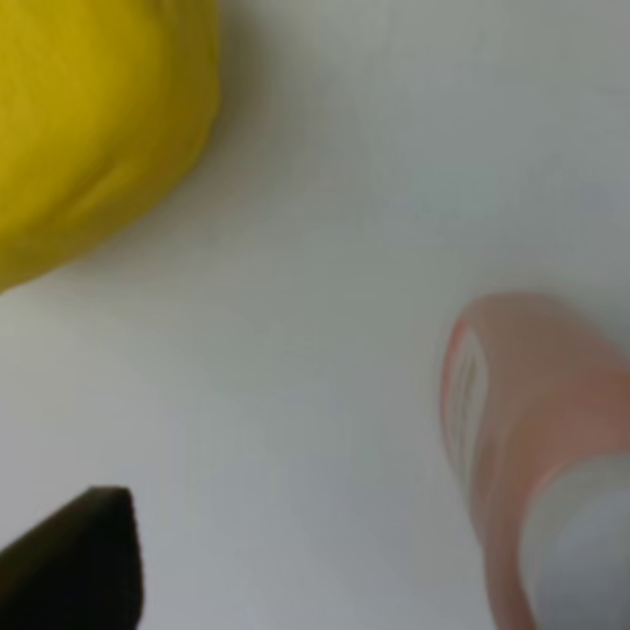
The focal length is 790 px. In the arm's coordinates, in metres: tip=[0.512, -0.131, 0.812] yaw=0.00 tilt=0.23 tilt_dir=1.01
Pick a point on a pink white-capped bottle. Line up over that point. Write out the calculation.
Pink white-capped bottle: at (568, 460)
Where the gripper would land: (387, 375)
Error right in the image ≈ 0.017 m
Error up in the image ≈ 0.012 m (as if seen from straight overhead; perspective puts the point's pixel below the landing spot)
Image right, in the arm's axes = (cos(yaw), sin(yaw)) = (cos(0.00), sin(0.00)) = (1.000, 0.000)
Image up, in the arm's axes = (-sin(yaw), cos(yaw)) = (0.000, 1.000)
Move = error right × image right + error up × image up = 0.017 × (1.000, 0.000) + 0.012 × (0.000, 1.000) = (0.017, 0.012) m
Target = tip + move = (0.512, -0.131) + (0.017, 0.012) = (0.529, -0.119) m
Distance to move = √(0.017² + 0.012²) = 0.021 m
Already lined up (within 0.02 m)? 0.021 ≥ 0.02, so no
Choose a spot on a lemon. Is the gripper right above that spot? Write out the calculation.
Lemon: at (83, 118)
Where the gripper would land: (387, 375)
Error right in the image ≈ -0.054 m
Error up in the image ≈ 0.060 m
Image right, in the arm's axes = (cos(yaw), sin(yaw)) = (cos(0.00), sin(0.00)) = (1.000, 0.000)
Image up, in the arm's axes = (-sin(yaw), cos(yaw)) = (0.000, 1.000)
Move = error right × image right + error up × image up = -0.054 × (1.000, 0.000) + 0.060 × (0.000, 1.000) = (-0.054, 0.060) m
Target = tip + move = (0.512, -0.131) + (-0.054, 0.060) = (0.458, -0.071) m
Distance to move = √((-0.054)² + 0.060²) = 0.081 m
Lined up (within 0.02 m)? 0.081 ≥ 0.02, so no
